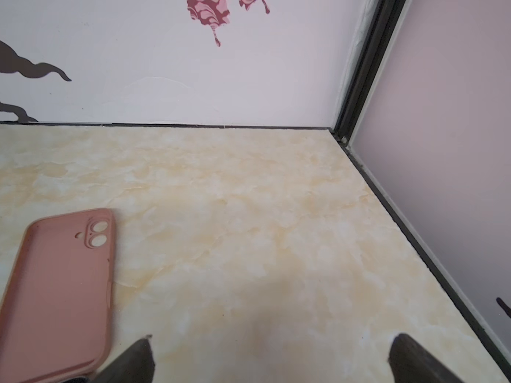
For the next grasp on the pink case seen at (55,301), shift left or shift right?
left
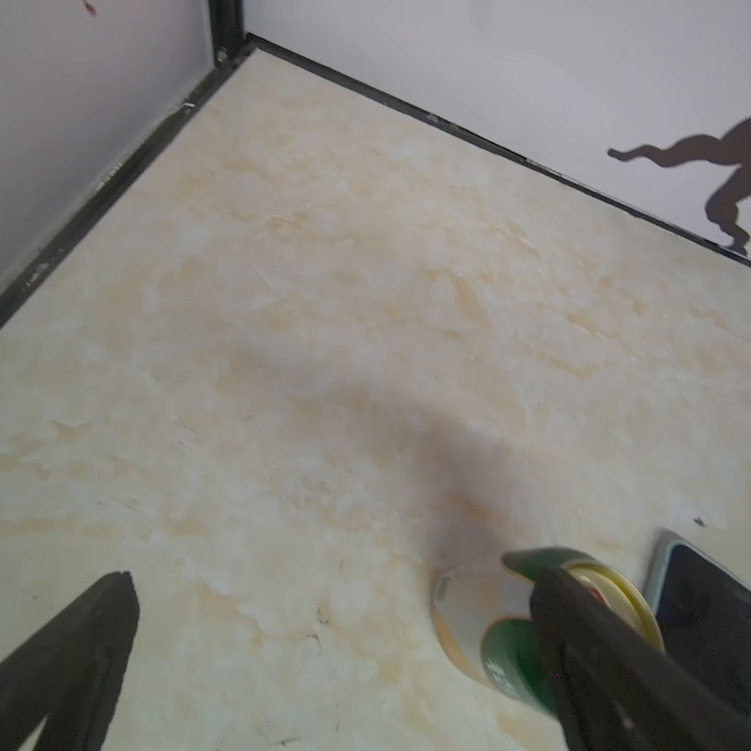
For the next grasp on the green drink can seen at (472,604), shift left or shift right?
right
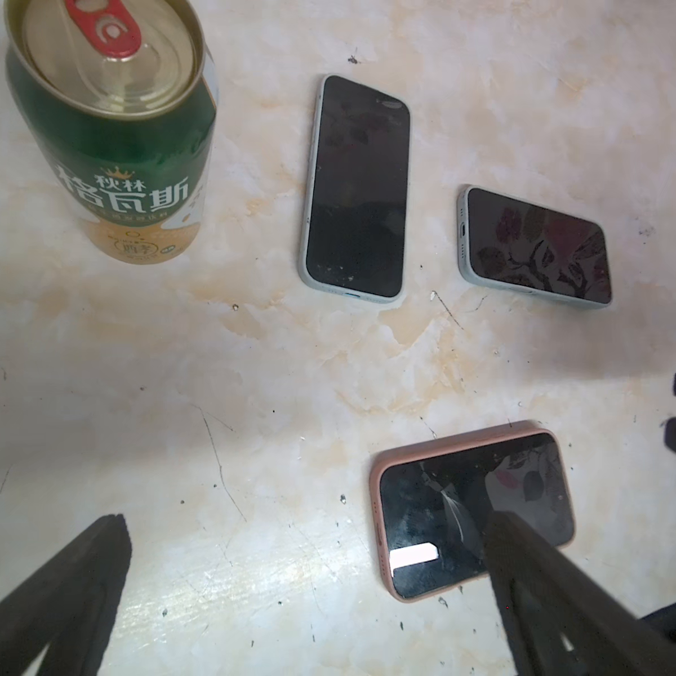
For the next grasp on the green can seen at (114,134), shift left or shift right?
left
